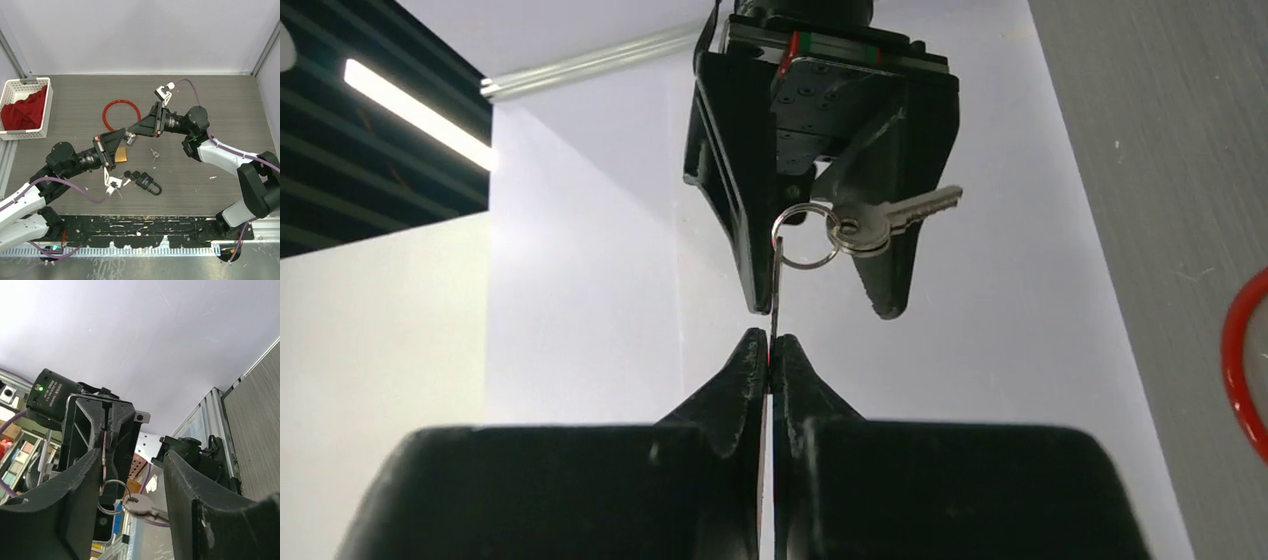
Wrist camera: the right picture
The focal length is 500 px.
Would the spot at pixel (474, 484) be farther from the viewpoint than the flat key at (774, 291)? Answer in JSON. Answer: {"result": false}
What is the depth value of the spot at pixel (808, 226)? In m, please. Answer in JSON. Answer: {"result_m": 0.746}
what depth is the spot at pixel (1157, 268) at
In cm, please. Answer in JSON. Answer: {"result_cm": 50.4}
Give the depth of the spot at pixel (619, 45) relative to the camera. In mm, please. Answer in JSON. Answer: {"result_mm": 889}
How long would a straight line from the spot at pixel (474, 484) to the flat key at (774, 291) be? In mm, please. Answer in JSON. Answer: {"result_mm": 120}
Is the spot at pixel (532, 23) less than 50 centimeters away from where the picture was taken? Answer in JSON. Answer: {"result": false}
